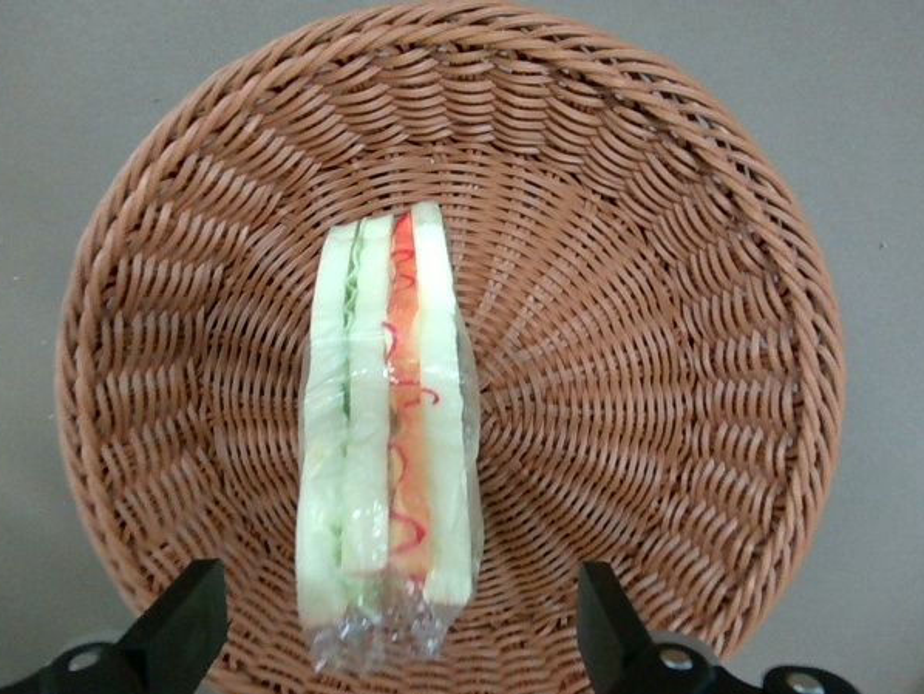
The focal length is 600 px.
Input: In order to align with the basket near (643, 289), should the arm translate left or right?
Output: Confirmed: right.
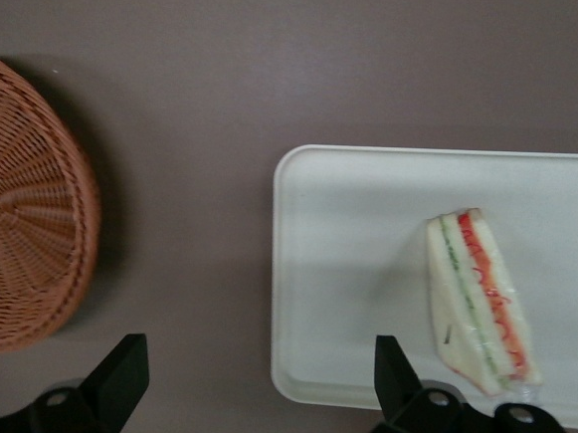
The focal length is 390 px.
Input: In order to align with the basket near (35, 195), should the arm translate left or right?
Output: Confirmed: left.
